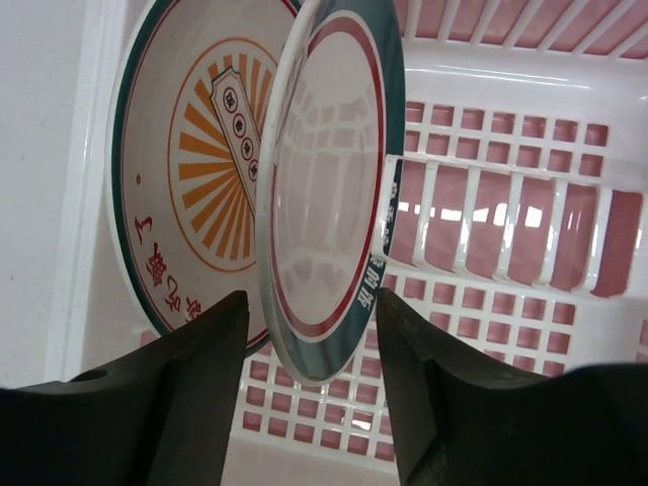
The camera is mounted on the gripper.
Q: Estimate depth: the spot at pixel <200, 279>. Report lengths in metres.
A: 0.176 metres.
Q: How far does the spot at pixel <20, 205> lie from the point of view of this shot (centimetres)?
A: 33.1 centimetres.
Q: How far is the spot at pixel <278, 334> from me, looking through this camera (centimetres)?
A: 12.7 centimetres.
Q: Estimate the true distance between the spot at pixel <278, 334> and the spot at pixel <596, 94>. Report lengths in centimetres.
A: 25.9 centimetres.
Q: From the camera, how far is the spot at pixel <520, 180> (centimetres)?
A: 26.3 centimetres.
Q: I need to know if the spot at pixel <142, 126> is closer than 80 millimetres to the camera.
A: No.
